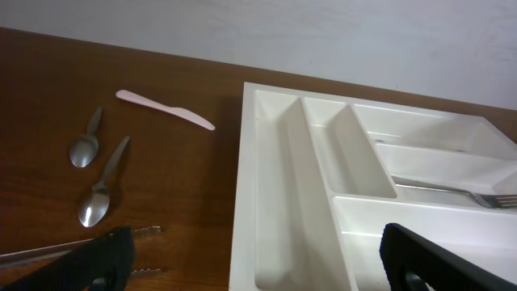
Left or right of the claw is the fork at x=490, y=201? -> Right
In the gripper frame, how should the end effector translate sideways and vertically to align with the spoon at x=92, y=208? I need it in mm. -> 161mm left; 92mm down
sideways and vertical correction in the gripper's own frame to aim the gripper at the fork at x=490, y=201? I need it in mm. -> 330mm right; 162mm down
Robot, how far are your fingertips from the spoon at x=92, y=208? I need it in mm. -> 225mm
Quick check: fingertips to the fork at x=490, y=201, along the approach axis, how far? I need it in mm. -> 228mm
